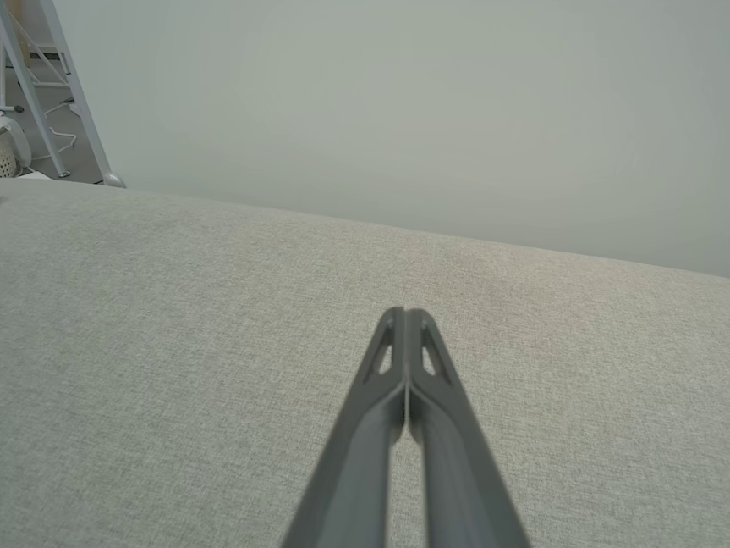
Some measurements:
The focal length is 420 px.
does the point at (x=705, y=113) sit closer to the lens than the point at (x=352, y=174) does
Yes
Would the point at (x=441, y=246) be more than 24 inches from the camera in this shot?
No
Please report the distance between the lens and the point at (x=80, y=384). No need to be exact. Say it as you would aloud.
Ten inches
